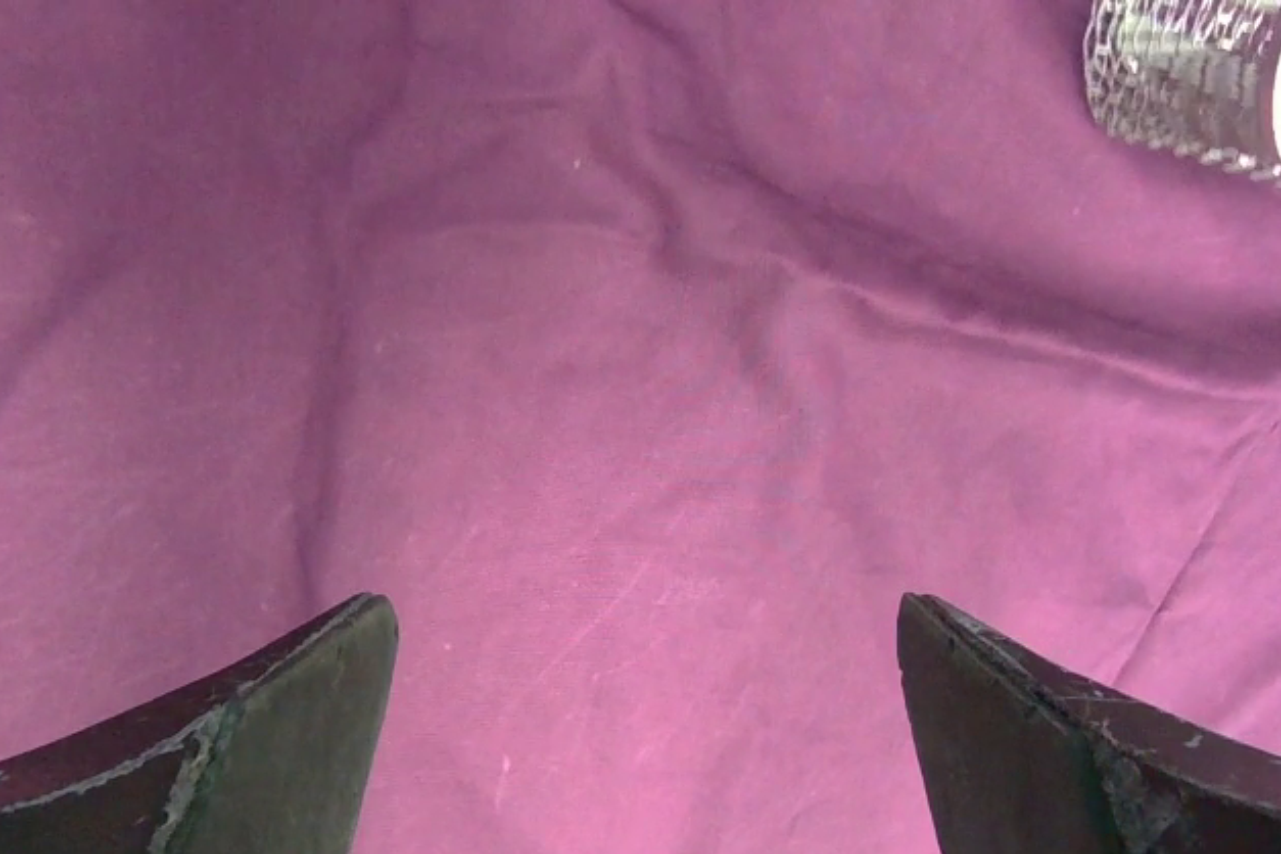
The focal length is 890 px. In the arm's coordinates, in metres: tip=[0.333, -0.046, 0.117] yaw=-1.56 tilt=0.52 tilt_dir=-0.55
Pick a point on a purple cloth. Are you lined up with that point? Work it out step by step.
Purple cloth: at (642, 327)
Where the gripper would land: (534, 415)
Gap right in the picture ≈ 0.029 m
Gap up in the picture ≈ 0.022 m
Picture right, in the arm's axes = (cos(yaw), sin(yaw)) = (cos(-1.56), sin(-1.56)) = (0.011, -1.000)
Picture up, in the arm's axes = (-sin(yaw), cos(yaw)) = (1.000, 0.011)
Move = gap right · picture right + gap up · picture up = 0.029 · (0.011, -1.000) + 0.022 · (1.000, 0.011) = (0.022, -0.029) m
Goal = tip + move = (0.333, -0.046) + (0.022, -0.029) = (0.355, -0.075) m
Distance to move = √(0.022² + (-0.029)²) = 0.036 m
Lined up (within 0.02 m)? 0.036 ≥ 0.02, so no
